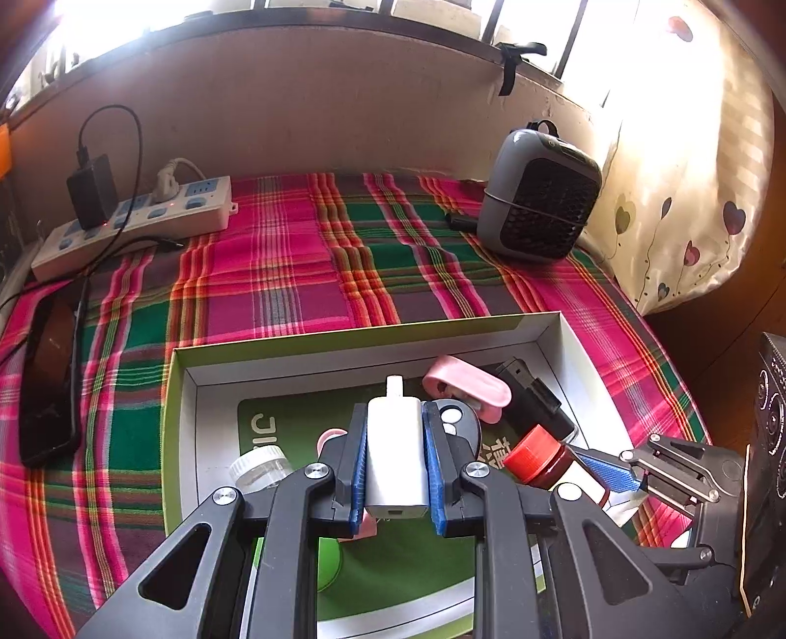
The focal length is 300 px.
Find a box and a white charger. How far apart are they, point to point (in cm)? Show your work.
Box: at (236, 398), depth ≈ 14.6 cm
White charger: at (397, 478), depth ≈ 8.9 cm
Gap in the image plane ≈ 8.7 cm
Depth gap = 14.6 − 8.9 = 5.7 cm
Total distance = √(gap in the image plane² + depth gap²) = √(8.7² + 5.7²) = 10.4 cm
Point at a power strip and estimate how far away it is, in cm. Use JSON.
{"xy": [203, 207], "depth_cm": 21.2}
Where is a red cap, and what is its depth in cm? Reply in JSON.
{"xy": [536, 451], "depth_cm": 12.4}
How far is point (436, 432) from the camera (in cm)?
9.7
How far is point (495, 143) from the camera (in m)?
0.360
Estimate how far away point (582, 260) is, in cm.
34.1
